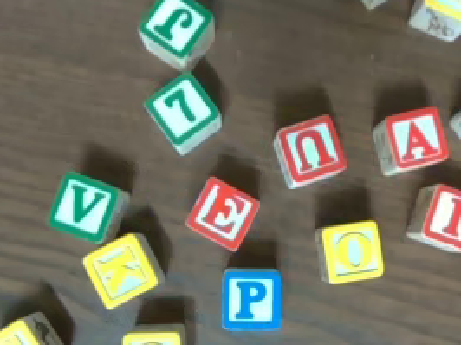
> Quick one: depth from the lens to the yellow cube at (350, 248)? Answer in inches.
11.7 in
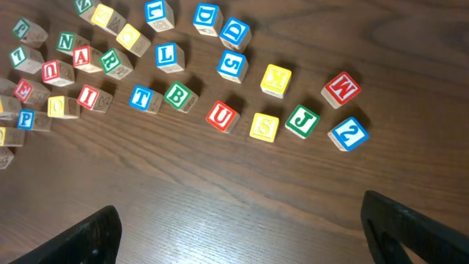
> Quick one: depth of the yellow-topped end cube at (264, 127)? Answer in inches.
11.3 in
